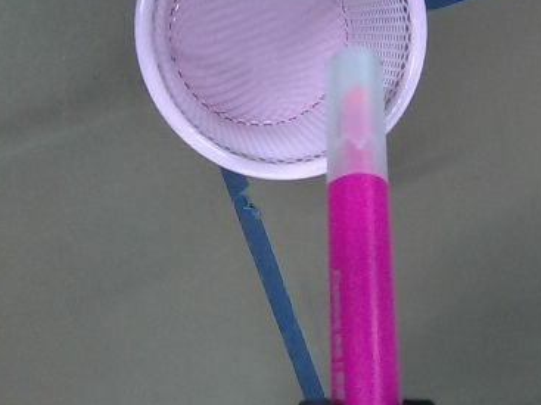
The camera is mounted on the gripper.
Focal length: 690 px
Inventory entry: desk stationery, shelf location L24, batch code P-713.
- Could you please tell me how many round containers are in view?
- There is one round container in view.
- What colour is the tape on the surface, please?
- The tape is blue.
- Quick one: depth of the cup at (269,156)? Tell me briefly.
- Looks like 23.2 cm.
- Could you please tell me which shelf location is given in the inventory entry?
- The shelf location given is L24.
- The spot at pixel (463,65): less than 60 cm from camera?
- yes
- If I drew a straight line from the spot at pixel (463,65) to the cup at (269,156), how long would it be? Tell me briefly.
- It comes to 13.4 cm.
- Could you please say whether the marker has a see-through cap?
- Yes, the marker has a see-through cap.
